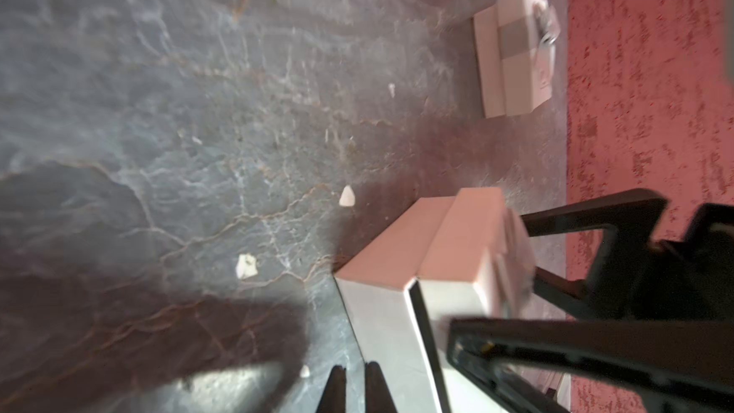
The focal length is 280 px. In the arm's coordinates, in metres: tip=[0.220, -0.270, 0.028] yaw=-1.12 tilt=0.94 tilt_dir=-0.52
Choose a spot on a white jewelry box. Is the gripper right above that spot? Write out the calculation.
White jewelry box: pixel (393, 299)
Where the gripper would land: (320, 360)
Offset right in the picture ~ 0.008 m
Offset up in the picture ~ 0.025 m
Picture right, in the arm's axes = (cos(yaw), sin(yaw)) = (cos(-1.12), sin(-1.12)) = (0.436, -0.900)
Picture up, in the arm's axes = (-sin(yaw), cos(yaw)) = (0.900, 0.436)
Move = offset right * picture right + offset up * picture up = 0.008 * (0.436, -0.900) + 0.025 * (0.900, 0.436) = (0.026, 0.004) m
New position = tip + move = (0.220, -0.270) + (0.026, 0.004) = (0.246, -0.266) m
Distance to move = sqrt(0.026**2 + 0.004**2) = 0.026 m
Lined up (within 0.02 m)? 0.026 >= 0.02, so no
